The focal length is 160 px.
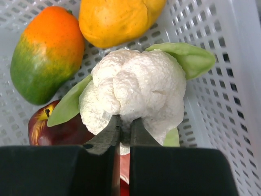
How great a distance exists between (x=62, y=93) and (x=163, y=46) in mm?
165

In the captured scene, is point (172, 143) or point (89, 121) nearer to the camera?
point (89, 121)

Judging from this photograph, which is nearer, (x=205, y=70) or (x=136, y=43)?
(x=205, y=70)

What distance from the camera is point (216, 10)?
9.3 cm

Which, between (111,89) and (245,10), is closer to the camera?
(245,10)

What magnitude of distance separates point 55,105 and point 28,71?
1.79 inches

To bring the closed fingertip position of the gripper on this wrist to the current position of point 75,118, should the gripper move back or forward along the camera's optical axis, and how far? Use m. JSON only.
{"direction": "forward", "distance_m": 0.026}

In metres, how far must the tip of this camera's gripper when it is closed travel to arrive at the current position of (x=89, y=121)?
0.035

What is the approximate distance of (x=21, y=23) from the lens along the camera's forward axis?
18.5 cm

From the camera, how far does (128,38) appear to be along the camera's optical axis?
0.504 feet

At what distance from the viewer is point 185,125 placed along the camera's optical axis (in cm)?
20.9

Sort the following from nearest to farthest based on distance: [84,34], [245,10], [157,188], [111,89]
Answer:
[157,188] < [245,10] < [111,89] < [84,34]

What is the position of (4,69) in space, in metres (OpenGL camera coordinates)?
(-0.157, 0.033, -0.192)

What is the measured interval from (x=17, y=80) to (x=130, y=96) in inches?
5.38

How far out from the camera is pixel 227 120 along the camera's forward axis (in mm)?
129

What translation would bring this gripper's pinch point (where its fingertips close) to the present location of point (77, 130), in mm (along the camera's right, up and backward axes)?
(-57, -18, -27)

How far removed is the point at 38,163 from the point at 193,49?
5.08 inches

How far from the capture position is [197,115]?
19.2 cm

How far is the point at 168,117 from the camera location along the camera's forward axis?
0.438ft

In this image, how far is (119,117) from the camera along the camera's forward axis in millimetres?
127

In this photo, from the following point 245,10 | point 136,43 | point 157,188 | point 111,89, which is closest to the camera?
point 157,188

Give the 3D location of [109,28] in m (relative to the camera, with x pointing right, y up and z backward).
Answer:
(-0.021, 0.061, -0.141)

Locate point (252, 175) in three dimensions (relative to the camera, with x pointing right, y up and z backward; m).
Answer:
(0.092, -0.060, -0.122)

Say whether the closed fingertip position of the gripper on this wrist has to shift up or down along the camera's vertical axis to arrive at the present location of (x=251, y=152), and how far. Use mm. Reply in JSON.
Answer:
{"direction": "down", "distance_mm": 21}

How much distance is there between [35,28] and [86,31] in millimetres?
49

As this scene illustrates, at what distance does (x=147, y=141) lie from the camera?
82 mm

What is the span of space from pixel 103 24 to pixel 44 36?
0.059 m
